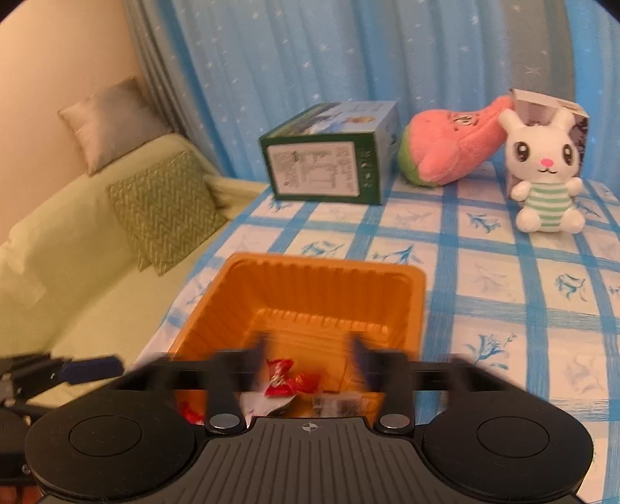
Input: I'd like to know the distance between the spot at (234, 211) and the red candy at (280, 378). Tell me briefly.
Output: Approximately 103.4 cm.
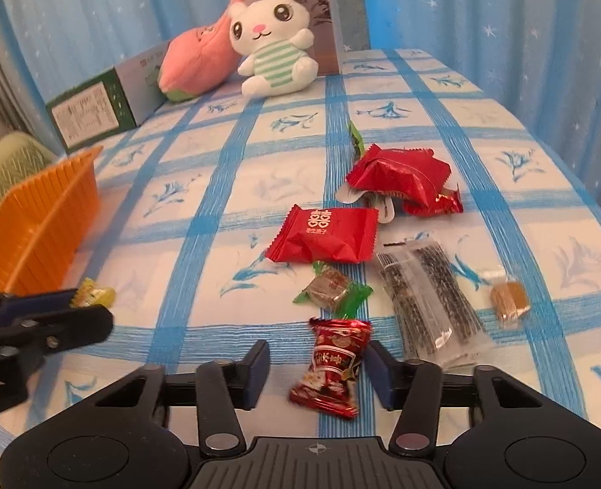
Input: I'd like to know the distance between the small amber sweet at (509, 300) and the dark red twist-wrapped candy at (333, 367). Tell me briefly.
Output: Approximately 10.9 cm.
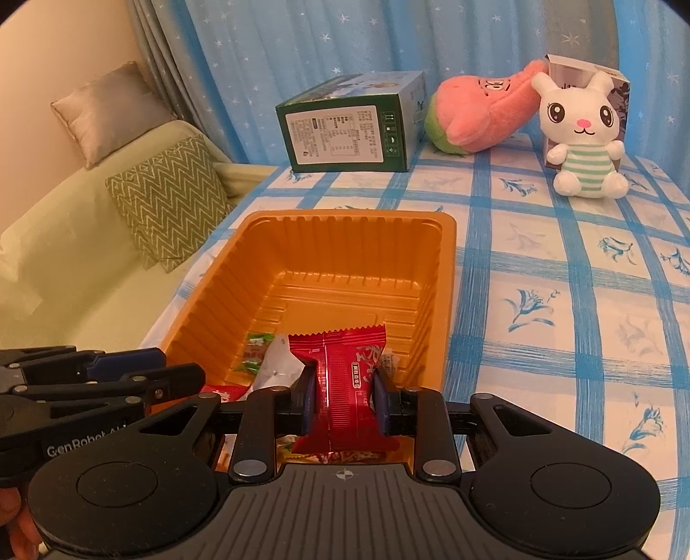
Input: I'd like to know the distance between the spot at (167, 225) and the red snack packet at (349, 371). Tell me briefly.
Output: Approximately 107.9 cm.
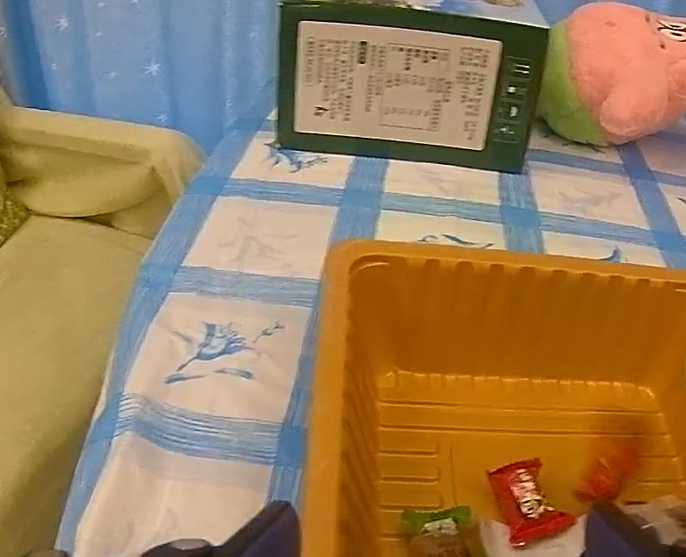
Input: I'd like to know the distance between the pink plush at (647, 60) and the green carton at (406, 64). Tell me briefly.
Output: Approximately 22.2 cm.
